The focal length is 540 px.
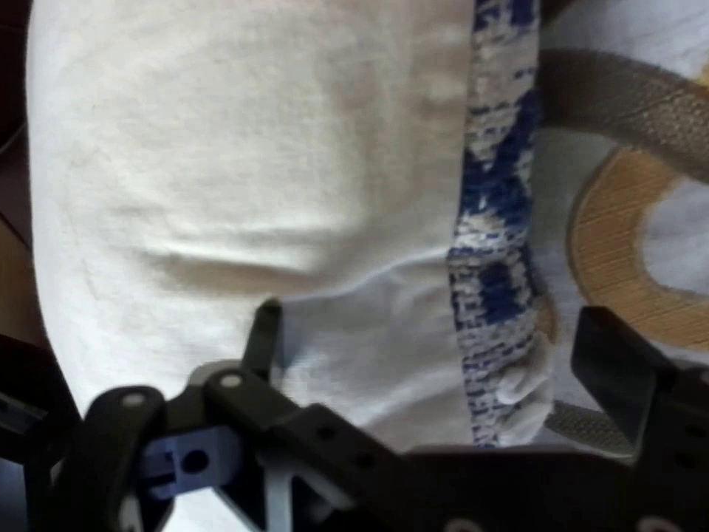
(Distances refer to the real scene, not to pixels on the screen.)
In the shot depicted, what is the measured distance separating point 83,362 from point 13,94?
51.1cm

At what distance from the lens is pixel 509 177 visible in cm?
15.3

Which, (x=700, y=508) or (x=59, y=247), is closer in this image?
(x=700, y=508)

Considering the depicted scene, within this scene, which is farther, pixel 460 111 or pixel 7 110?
pixel 7 110

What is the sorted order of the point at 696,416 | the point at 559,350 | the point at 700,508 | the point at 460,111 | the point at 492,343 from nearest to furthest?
the point at 700,508 → the point at 696,416 → the point at 460,111 → the point at 492,343 → the point at 559,350

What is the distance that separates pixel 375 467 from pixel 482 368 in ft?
0.298

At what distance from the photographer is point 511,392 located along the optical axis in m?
0.171

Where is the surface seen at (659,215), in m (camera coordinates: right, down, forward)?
(0.099, -0.017, 0.183)

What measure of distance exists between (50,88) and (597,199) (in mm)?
186

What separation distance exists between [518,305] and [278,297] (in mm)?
74

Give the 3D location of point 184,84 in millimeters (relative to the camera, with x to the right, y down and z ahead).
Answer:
(-48, -51, 149)

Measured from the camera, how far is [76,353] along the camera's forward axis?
19.6 cm

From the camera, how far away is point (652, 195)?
0.181 m

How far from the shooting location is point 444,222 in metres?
0.152

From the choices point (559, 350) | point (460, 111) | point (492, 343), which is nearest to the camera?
point (460, 111)

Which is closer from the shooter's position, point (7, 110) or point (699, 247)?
point (699, 247)

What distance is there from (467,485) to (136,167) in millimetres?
130

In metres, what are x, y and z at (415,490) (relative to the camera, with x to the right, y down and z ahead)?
(0.008, 0.031, 0.076)

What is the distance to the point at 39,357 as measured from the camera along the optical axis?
3.424 ft

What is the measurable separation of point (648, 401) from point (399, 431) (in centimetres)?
6.9

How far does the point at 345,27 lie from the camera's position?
0.434 feet

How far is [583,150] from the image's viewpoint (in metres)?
0.178

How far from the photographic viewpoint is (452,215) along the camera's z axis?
5.96 inches
